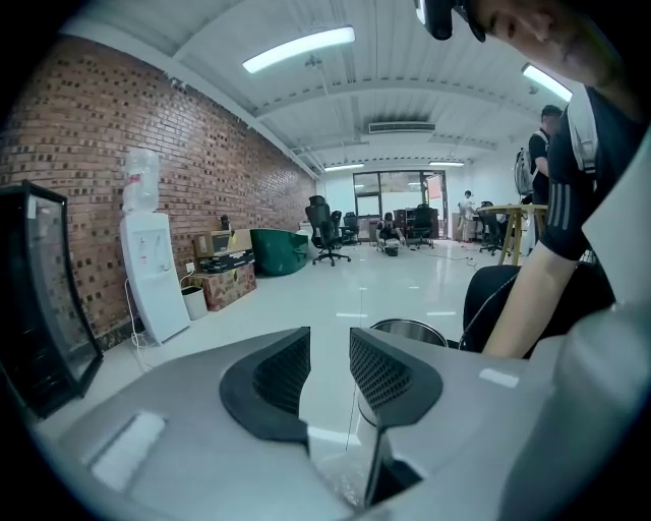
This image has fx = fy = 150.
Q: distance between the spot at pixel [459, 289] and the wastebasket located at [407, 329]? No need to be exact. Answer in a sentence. They're about 1.2 metres apart.
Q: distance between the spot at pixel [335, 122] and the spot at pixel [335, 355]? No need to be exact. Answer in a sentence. They're about 3.6 metres apart.
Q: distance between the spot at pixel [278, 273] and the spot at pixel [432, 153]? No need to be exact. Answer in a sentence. They're about 5.1 metres apart.
